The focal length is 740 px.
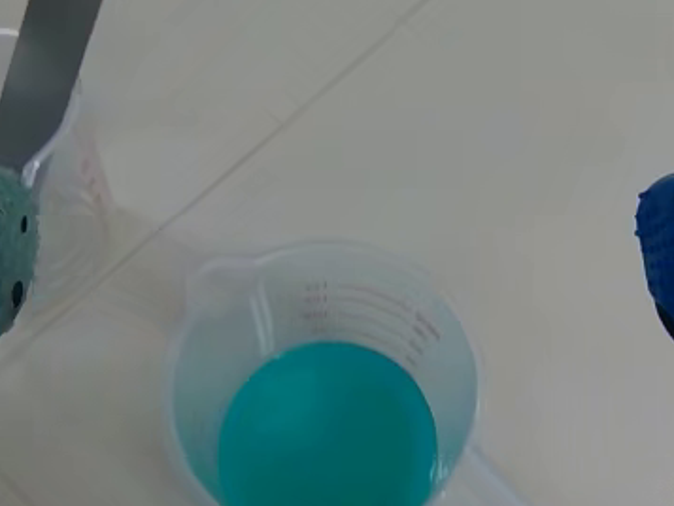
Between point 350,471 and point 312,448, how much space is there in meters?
0.017

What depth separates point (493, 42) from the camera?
422 millimetres

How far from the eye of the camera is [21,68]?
29.3 centimetres

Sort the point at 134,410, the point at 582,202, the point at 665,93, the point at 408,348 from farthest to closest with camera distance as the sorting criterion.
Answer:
the point at 665,93
the point at 582,202
the point at 134,410
the point at 408,348

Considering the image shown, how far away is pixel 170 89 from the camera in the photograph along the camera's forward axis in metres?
0.403

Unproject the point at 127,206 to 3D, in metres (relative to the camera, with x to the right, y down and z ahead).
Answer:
(-0.100, -0.023, 0.366)

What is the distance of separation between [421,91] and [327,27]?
0.072m

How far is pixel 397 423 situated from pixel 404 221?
10.8cm

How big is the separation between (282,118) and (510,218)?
0.132 meters

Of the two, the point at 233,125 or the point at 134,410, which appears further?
the point at 233,125

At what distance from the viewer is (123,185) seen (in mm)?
372

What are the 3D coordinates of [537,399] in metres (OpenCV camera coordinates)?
(0.086, 0.063, 0.318)

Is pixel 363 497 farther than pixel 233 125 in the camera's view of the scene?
No

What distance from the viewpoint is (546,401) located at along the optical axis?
31.8cm

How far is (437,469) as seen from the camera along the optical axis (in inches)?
10.90

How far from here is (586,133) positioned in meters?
0.389

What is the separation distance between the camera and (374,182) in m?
0.375

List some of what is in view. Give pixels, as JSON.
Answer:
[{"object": "clear plastic beaker", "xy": [199, 299]}]
